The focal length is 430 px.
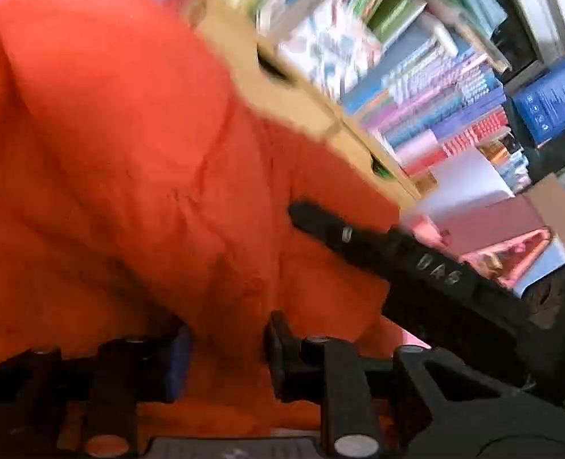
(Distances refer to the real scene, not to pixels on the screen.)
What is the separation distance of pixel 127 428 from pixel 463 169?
70.5 cm

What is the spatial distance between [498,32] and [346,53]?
0.466 m

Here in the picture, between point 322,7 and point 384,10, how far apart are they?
13.9 cm

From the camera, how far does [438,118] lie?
0.641 m

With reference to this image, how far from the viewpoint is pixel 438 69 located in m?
0.545

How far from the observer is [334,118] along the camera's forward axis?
54.0cm

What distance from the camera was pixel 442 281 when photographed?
198mm

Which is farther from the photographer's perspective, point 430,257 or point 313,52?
point 313,52

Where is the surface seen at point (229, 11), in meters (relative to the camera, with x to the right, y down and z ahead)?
(-0.053, -0.237, 0.418)

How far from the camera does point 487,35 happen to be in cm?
60.4

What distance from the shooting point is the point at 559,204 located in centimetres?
65.0

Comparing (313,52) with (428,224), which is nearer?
(313,52)

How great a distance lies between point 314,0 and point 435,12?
0.191 metres

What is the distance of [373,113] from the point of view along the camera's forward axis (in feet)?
1.901

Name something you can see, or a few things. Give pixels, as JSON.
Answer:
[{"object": "jacket", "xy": [35, 164]}]

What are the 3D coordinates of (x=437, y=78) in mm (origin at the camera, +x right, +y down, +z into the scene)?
(228, -214, 561)

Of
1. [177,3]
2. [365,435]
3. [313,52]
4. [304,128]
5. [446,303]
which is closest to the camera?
[365,435]

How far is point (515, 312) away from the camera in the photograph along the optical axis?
0.188m
